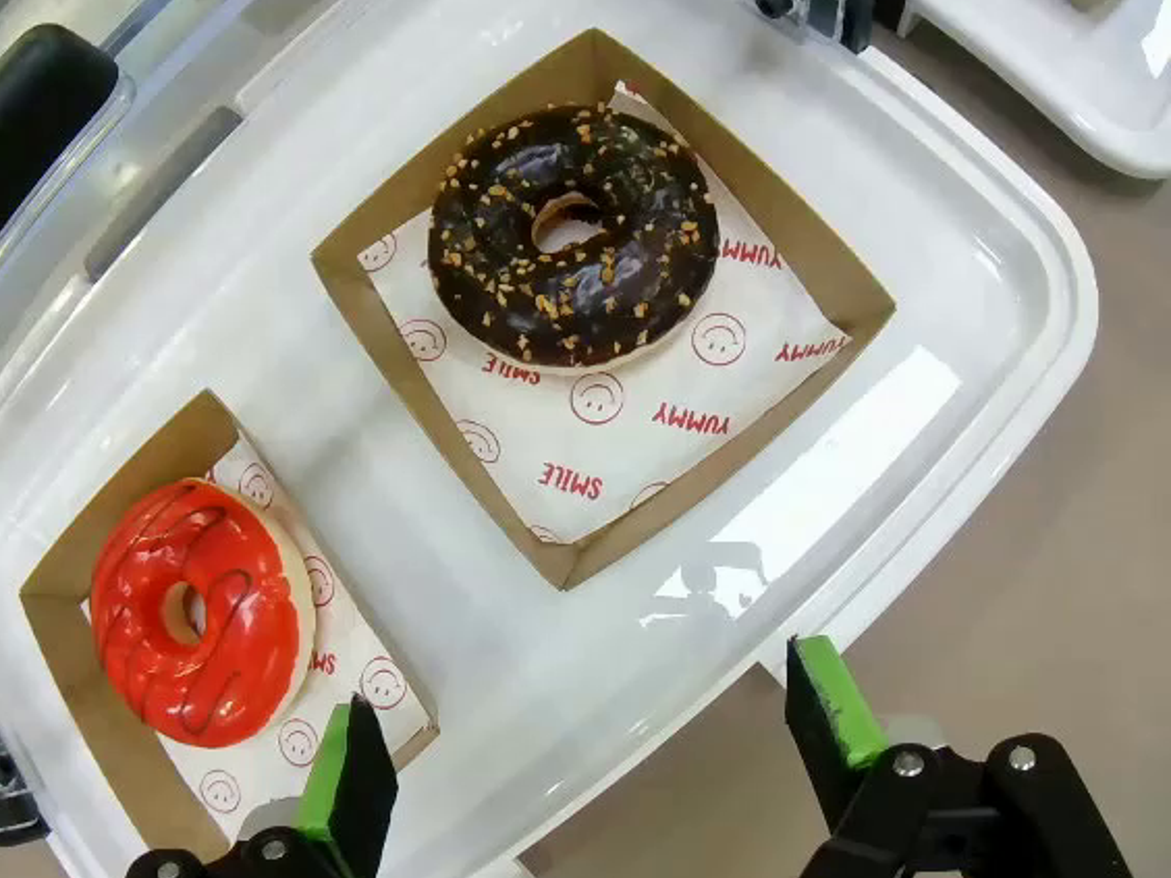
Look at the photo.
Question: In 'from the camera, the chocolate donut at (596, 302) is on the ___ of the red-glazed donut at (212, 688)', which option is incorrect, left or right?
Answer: Left.

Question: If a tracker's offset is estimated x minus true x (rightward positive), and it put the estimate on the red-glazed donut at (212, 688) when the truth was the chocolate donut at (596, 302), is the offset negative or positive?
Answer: Negative.

